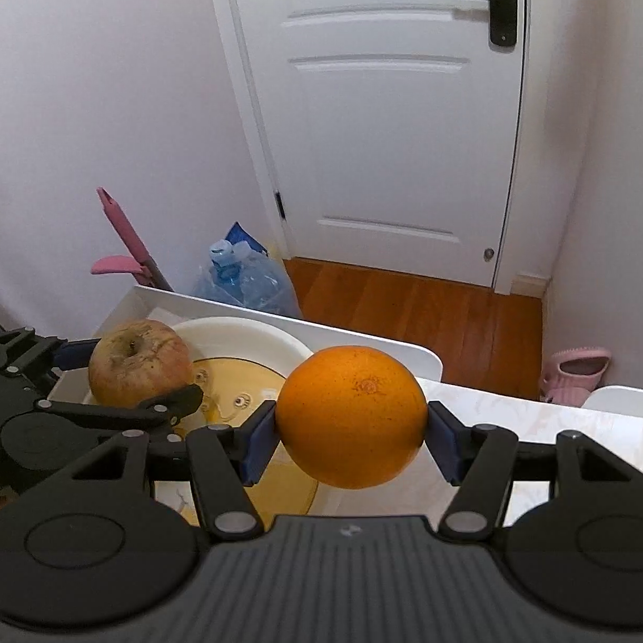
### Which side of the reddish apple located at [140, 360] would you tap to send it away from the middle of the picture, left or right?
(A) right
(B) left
A

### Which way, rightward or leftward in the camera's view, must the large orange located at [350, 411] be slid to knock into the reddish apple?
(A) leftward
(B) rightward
A

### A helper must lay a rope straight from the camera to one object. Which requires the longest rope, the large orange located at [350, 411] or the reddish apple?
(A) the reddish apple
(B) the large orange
A

